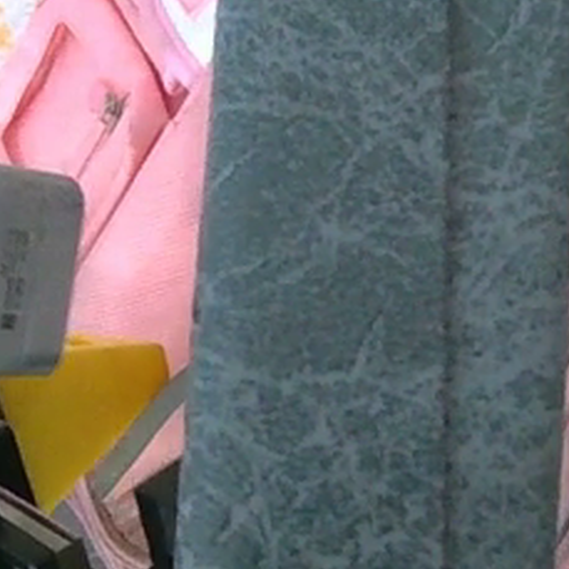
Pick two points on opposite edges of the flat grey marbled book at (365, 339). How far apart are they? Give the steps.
Actual span ≈ 2.5 cm
Edges: (194, 329), (566, 351)
Span in pixels = √((566 - 194)² + (351 - 329)²) = 373 px
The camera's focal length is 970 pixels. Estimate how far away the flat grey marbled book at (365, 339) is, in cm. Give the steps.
Depth = focal length · actual span / span in pixels = 970 · 2.5 / 373 = 6.5 cm
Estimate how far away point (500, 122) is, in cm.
6.5
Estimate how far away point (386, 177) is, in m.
0.064
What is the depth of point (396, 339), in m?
0.063
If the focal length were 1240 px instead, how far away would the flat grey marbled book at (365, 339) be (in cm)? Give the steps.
Depth = focal length · actual span / span in pixels = 1240 · 2.5 / 373 = 8.3 cm
